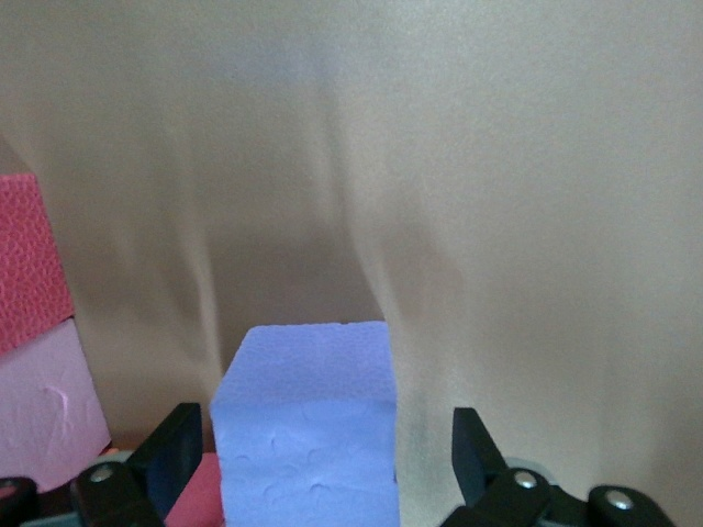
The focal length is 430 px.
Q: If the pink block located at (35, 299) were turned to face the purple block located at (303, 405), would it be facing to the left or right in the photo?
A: right
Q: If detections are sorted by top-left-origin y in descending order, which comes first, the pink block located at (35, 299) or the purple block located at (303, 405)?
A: the purple block
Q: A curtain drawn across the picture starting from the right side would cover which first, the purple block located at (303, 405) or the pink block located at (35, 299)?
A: the purple block
